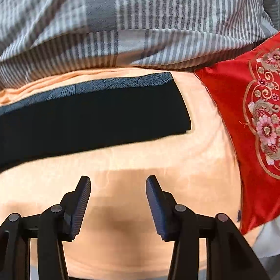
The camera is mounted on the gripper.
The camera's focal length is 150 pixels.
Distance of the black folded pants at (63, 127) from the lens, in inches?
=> 10.8 in
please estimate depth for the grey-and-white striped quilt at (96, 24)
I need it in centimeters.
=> 21.6 cm
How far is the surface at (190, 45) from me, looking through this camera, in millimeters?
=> 274 mm
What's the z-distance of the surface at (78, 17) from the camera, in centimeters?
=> 19.1 cm
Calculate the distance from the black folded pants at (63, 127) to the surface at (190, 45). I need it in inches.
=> 13.0 in
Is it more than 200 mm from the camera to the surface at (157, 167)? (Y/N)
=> Y
